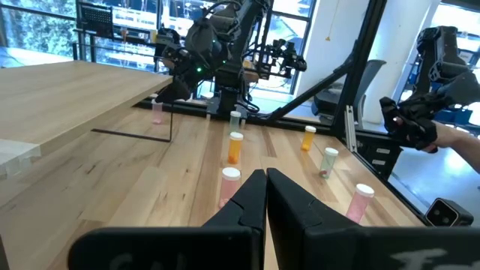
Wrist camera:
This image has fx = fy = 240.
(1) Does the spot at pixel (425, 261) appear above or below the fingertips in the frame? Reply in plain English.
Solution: In the frame, the spot at pixel (425, 261) is below the fingertips.
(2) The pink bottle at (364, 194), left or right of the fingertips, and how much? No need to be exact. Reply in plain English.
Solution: Lining my fingers up with the pink bottle at (364, 194) takes a sideways move of 17 centimeters right.
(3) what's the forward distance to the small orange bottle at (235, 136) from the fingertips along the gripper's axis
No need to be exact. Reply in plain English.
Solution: Along the tool axis, the small orange bottle at (235, 136) sits beyond the tool tip by 36 centimeters.
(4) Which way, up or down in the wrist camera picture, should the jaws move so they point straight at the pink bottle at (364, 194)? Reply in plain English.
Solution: In this camera frame, the fingers aim at the pink bottle at (364, 194) once they move down.
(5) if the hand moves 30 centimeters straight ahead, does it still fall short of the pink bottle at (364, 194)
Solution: No
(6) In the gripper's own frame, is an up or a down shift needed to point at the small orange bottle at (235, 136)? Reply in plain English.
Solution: In the gripper's frame, pointing straight at the small orange bottle at (235, 136) requires the gripper to move down.
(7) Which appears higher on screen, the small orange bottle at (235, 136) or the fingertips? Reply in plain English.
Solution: In the 2D image, the small orange bottle at (235, 136) appears higher than the fingertips.
